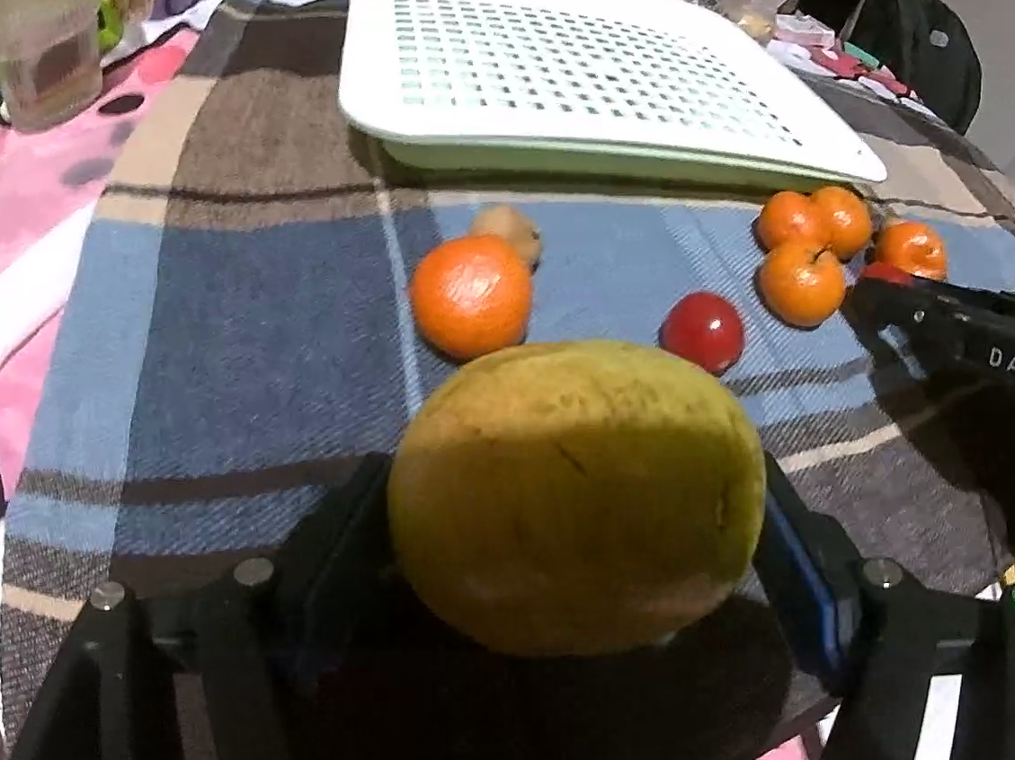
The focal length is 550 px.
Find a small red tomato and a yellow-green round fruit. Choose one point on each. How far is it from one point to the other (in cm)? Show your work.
Small red tomato: pixel (701, 329), depth ≈ 18.2 cm
Yellow-green round fruit: pixel (576, 495), depth ≈ 8.1 cm
Offset across the image ≈ 4.9 cm
Depth offset = 18.2 − 8.1 = 10.1 cm
Straight-line distance = √(offset across the image² + depth offset²) = √(4.9² + 10.1²) = 11.2 cm
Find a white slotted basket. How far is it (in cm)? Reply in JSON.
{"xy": [472, 66], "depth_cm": 28.7}
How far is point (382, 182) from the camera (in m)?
0.219
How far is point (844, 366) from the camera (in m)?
0.223
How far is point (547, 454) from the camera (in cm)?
8.4
